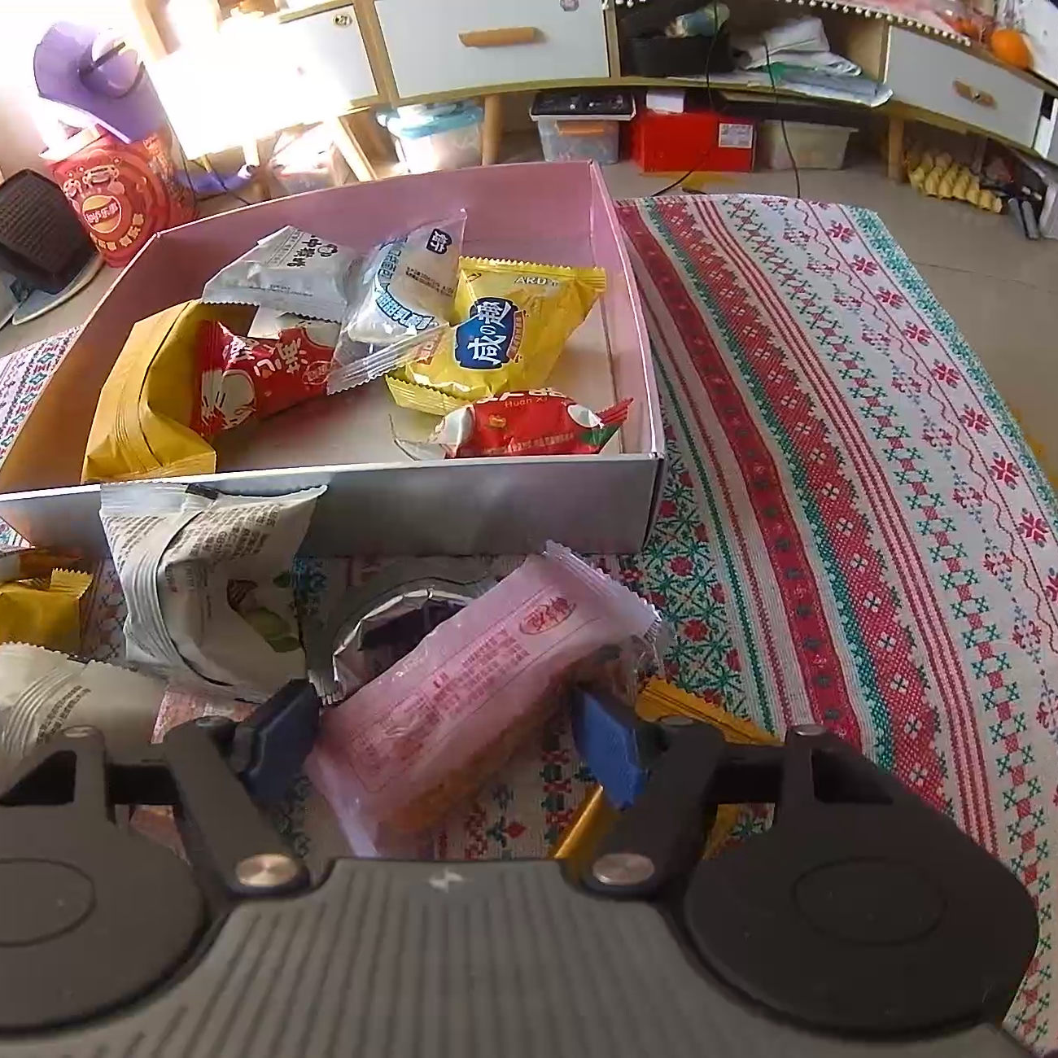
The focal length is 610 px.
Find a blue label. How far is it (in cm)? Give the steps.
Pixel: (491, 328)
Edge pixels: (455, 331), (519, 335)
Apparent span = sqrt((519 - 455)^2 + (335 - 331)^2) = 64 px
Physical span: about 2.3 cm
Depth = focal length * physical span / apparent span = 610 * 2.3 / 64 = 21.9 cm
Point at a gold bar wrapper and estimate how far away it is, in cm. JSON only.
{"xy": [662, 699], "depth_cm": 14.9}
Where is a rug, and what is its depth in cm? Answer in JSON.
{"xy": [862, 556], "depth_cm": 16.7}
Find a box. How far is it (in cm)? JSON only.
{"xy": [703, 141], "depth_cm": 84.0}
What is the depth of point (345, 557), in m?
0.20
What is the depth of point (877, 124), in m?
0.74
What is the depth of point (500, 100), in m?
0.87
